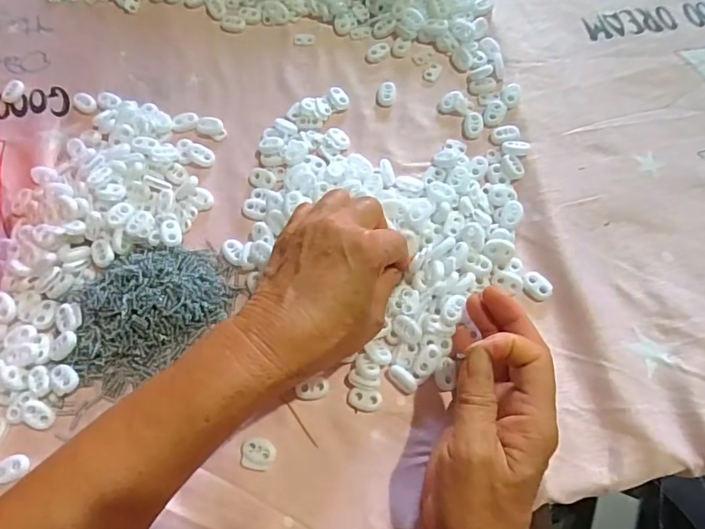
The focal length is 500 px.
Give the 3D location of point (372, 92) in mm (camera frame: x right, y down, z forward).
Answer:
(17, -149, 435)

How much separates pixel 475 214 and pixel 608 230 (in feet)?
0.336

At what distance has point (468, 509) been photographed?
257 mm

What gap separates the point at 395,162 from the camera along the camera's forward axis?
40.8cm

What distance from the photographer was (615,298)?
0.361 metres

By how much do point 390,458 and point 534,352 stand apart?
11.8cm

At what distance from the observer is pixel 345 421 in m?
0.336

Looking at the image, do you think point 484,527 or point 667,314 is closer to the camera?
point 484,527

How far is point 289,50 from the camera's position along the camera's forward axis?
1.485ft

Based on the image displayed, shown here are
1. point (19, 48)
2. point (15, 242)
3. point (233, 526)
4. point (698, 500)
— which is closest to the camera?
point (233, 526)

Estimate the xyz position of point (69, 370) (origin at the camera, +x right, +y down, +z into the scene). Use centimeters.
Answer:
(-19.5, 7.3, 34.5)

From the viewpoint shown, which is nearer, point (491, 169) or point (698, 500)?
point (491, 169)

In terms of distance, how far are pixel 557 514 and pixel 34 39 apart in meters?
0.772

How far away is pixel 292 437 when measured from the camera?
0.333 meters

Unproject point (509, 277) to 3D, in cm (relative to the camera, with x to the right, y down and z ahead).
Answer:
(11.4, 1.0, 36.3)

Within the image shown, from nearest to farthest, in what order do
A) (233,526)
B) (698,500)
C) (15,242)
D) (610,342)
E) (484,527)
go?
(484,527)
(233,526)
(610,342)
(15,242)
(698,500)

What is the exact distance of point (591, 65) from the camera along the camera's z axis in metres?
0.437

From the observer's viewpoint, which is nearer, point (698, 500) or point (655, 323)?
point (655, 323)

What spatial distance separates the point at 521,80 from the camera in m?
0.433

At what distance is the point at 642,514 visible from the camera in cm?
57.8

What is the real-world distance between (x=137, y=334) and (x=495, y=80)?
34.9 cm

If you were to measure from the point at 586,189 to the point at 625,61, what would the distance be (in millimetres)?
140

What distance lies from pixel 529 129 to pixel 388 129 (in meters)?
0.115
